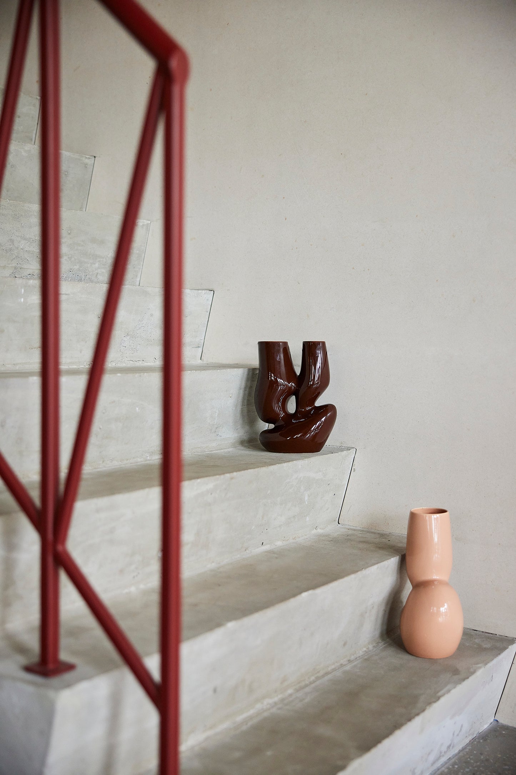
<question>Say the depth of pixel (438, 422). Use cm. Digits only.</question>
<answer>234</answer>
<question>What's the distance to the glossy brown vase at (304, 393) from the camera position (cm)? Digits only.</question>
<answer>239</answer>
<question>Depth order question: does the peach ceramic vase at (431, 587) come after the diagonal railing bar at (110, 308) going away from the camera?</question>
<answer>yes</answer>
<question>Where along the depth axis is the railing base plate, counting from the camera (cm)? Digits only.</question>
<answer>151</answer>
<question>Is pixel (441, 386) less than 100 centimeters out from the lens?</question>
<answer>no</answer>
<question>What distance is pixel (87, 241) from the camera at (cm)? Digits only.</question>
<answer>262</answer>
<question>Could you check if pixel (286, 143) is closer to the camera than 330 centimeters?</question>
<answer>yes</answer>
